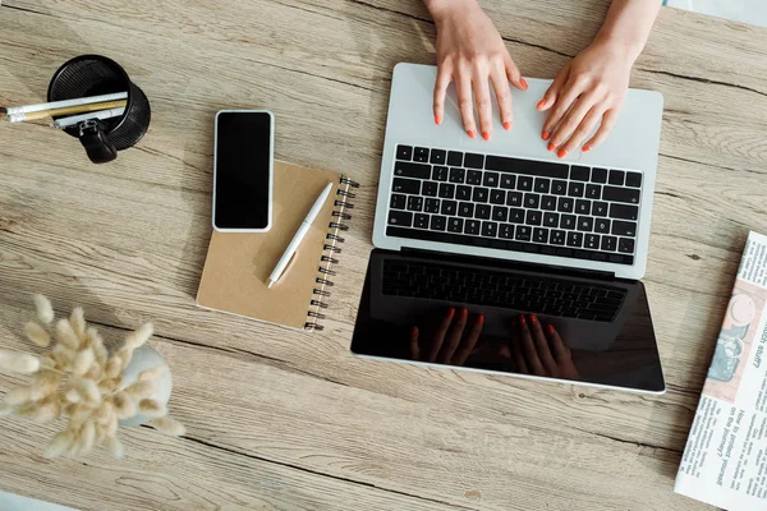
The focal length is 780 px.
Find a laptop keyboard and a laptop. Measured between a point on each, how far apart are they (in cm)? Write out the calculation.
Laptop keyboard: pixel (514, 205), depth ~ 87.9 cm
Laptop: pixel (513, 244), depth ~ 87.7 cm
Difference across the image ~ 4.4 cm
Depth difference = 87.9 - 87.7 = 0.2 cm
Straight-line distance = sqrt(difference across the image**2 + depth difference**2) = sqrt(4.4**2 + 0.2**2) = 4.4 cm
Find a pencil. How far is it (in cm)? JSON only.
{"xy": [65, 111], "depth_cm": 83.4}
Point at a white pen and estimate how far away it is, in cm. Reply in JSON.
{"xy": [299, 235], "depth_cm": 88.6}
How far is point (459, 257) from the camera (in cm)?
88.3
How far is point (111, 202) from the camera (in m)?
0.922
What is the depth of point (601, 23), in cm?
91.8
